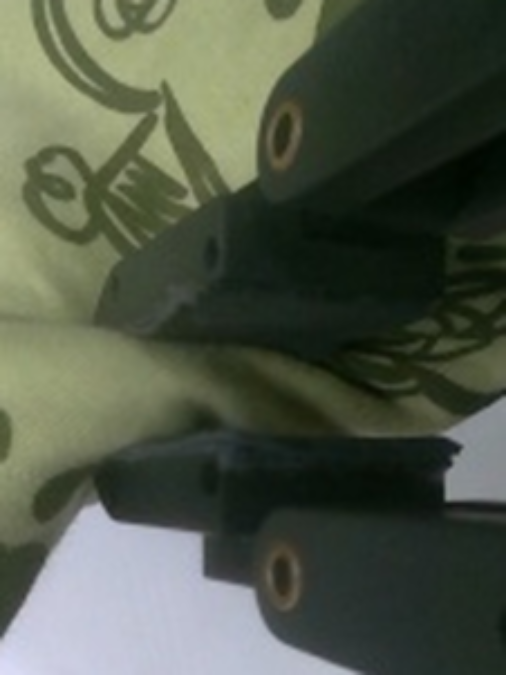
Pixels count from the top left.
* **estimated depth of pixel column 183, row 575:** 27.9 cm
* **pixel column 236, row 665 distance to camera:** 26.9 cm
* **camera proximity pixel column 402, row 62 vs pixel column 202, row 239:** pixel column 402, row 62
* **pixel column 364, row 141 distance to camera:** 7.2 cm
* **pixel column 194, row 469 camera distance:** 8.8 cm
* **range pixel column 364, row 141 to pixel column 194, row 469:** 3.8 cm
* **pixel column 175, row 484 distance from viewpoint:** 9.2 cm
